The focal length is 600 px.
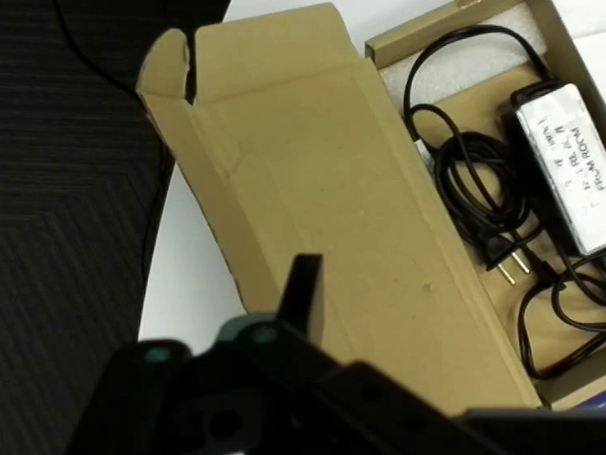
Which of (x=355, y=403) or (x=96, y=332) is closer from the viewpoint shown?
(x=355, y=403)

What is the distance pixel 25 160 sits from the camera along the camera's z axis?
4.061ft

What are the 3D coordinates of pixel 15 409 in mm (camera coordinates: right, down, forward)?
(-550, 351, 1243)

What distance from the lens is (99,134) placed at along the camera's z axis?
1.225 m

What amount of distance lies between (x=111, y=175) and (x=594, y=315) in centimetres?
102.5

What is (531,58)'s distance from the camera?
0.392 m

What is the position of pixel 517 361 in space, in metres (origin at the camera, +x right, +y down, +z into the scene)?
(0.130, 0.081, 0.355)

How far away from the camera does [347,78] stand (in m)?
0.366

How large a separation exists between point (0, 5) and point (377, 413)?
54.58 inches

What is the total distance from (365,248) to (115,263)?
3.177ft

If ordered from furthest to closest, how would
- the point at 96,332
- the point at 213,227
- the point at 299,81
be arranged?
the point at 96,332, the point at 299,81, the point at 213,227

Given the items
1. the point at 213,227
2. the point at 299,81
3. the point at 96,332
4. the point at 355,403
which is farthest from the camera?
the point at 96,332

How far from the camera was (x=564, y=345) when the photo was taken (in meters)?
0.382

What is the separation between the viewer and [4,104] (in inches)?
48.90

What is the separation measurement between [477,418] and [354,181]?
0.262 m

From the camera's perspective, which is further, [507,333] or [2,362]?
[2,362]

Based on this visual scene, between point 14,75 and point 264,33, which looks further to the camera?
point 14,75

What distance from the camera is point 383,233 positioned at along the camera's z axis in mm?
347

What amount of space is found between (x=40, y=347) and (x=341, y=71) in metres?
1.070

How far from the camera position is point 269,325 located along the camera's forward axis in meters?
0.119

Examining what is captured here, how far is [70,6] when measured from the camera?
1.231m

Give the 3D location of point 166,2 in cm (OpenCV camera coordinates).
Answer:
(-26.8, -44.8, 121.5)

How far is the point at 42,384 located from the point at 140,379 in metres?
1.258
